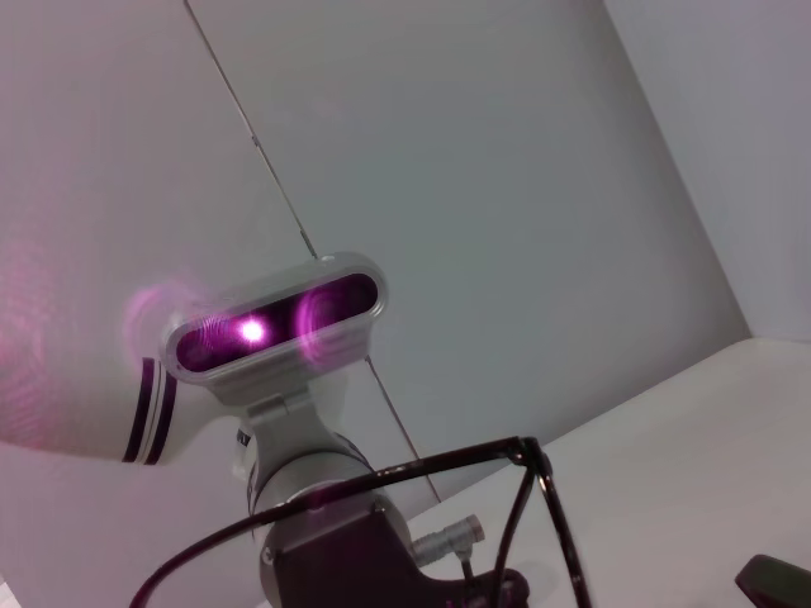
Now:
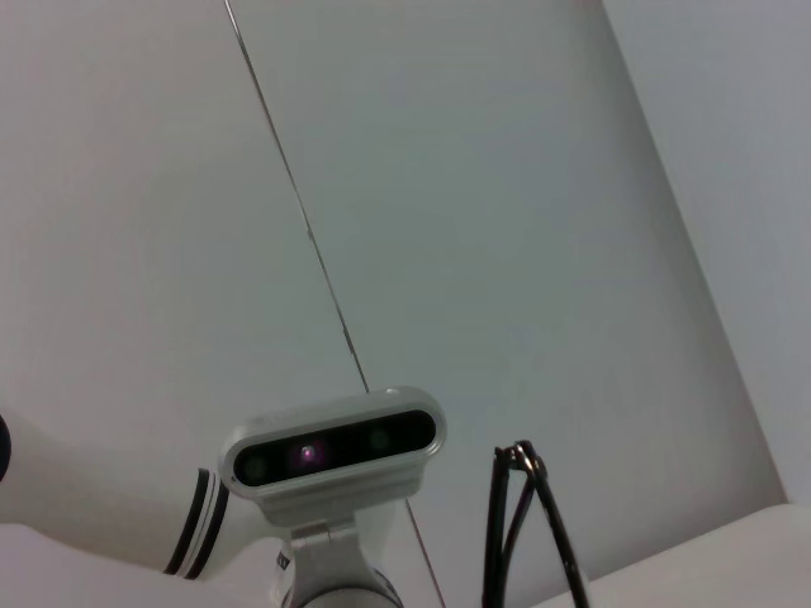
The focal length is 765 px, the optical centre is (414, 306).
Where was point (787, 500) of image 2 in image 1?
[752, 335]
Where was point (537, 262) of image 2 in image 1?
[485, 128]
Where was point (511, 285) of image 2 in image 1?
[460, 155]
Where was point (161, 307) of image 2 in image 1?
[98, 216]
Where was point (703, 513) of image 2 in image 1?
[671, 360]
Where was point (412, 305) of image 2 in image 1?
[361, 187]
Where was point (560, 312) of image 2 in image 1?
[513, 177]
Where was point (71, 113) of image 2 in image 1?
out of view
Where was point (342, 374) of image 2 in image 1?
[298, 265]
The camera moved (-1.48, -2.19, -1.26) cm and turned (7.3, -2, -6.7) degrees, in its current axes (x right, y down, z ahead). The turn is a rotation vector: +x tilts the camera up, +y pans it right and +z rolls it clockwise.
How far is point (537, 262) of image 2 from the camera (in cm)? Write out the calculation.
Match in image 1: (485, 128)
Lens distortion: small
Without the rotation = (485, 128) rotated by (-7.3, 2, 6.7) degrees = (525, 238)
Parallax in y = 238 - 262 = -24 px
Pixels from centre = 238 - 306 = -68 px
Depth = (focal length · move down - pixels from centre · move ahead) / parallax = (765 · (-2.19) - (-68) · (-1.26)) / (-24) = (-1675.35 - 85.68) / (-24) = -1761.03 / (-24) = 73.4 cm
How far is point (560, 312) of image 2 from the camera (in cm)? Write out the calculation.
Match in image 1: (513, 177)
Lens distortion: small
Without the rotation = (513, 177) rotated by (-7.3, 2, 6.7) degrees = (548, 289)
Parallax in y = 289 - 312 = -23 px
Pixels from centre = 289 - 306 = -17 px
Depth = (focal length · move down - pixels from centre · move ahead) / parallax = (765 · (-2.19) - (-17) · (-1.26)) / (-23) = (-1675.35 - 21.42) / (-23) = -1696.77 / (-23) = 73.8 cm
